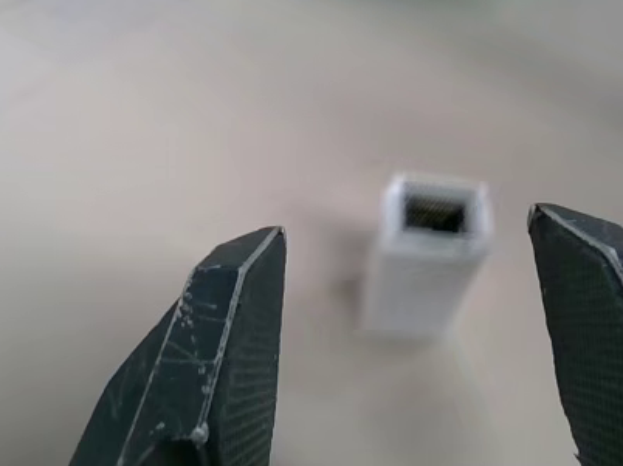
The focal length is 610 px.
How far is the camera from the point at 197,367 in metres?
0.07

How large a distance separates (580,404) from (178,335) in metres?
0.05

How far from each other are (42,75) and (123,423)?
15.3 centimetres

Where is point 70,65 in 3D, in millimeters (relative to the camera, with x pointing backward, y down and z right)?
(-189, -51, -73)

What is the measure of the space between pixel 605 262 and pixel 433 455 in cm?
5.2

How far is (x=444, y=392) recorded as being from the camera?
11.9cm

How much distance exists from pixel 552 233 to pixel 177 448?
0.06 metres

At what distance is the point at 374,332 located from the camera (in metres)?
0.13

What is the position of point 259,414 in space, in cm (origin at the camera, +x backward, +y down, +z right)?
(-7.6, 2.2, -0.6)

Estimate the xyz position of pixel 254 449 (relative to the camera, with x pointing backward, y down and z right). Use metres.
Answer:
(-0.075, 0.026, -0.007)

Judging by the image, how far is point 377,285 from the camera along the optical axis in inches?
4.79

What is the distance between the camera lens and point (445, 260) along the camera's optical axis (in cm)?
11.4

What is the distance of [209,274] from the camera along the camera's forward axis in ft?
0.25

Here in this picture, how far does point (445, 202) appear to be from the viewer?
0.393ft

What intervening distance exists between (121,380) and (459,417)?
7.0cm

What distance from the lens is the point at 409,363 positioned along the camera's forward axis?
12.5 centimetres

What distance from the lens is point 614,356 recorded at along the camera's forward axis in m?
0.07
